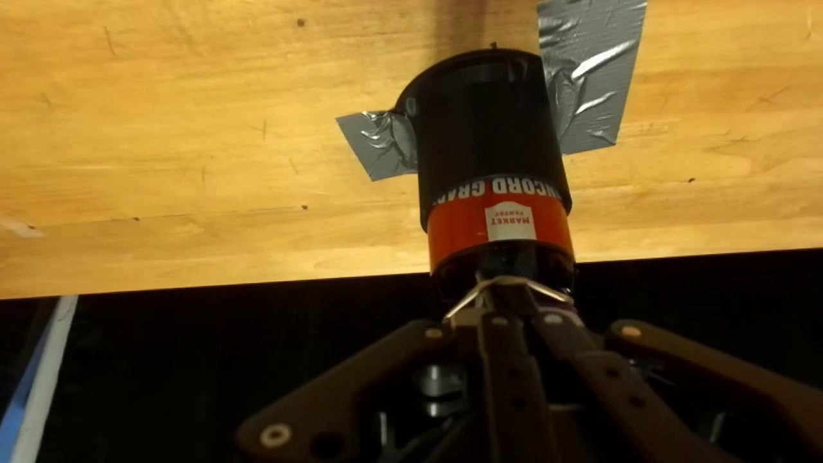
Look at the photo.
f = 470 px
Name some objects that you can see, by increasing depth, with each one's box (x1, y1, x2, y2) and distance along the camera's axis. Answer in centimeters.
- black cylindrical holder: [395, 49, 572, 230]; 23.5 cm
- silver duct tape: [537, 0, 647, 154]; 23.9 cm
- silver duct tape: [336, 111, 417, 181]; 29.9 cm

